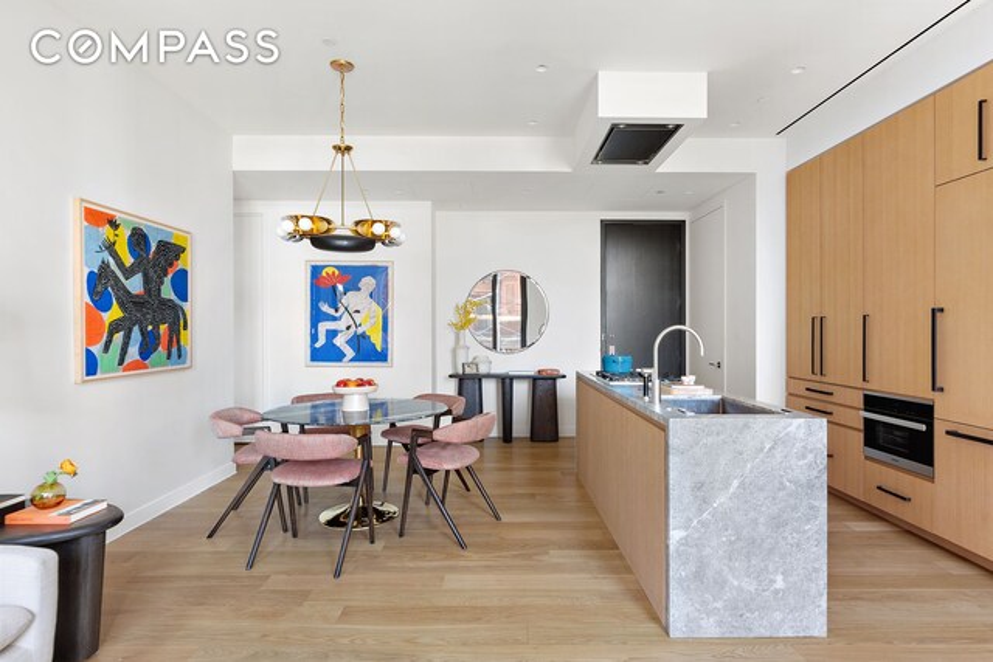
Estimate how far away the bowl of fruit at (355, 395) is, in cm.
341.4
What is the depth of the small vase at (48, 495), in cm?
205.1
